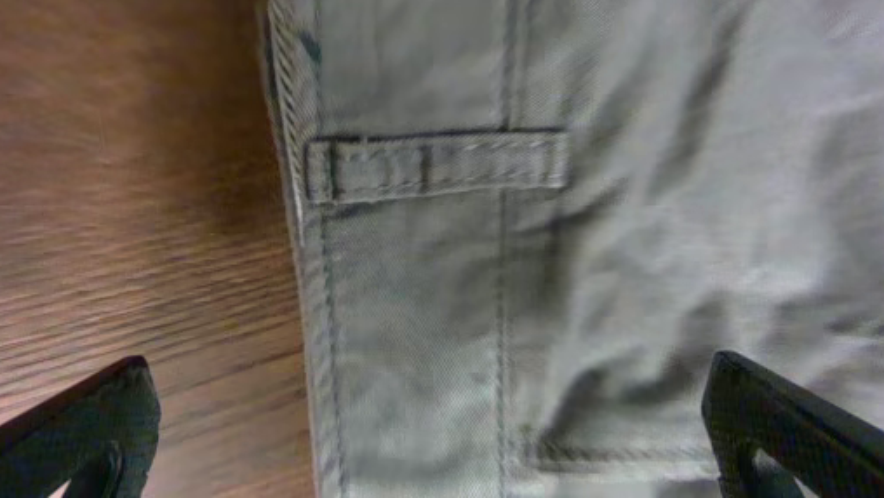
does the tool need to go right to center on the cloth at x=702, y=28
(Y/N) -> Y
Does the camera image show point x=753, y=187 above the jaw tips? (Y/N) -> Y.
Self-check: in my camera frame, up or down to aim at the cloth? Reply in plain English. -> Move up in the image.
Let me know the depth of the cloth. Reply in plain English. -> Around 0.113 metres.
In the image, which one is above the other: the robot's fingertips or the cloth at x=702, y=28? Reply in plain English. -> The cloth at x=702, y=28 appears above the robot's fingertips in the image.
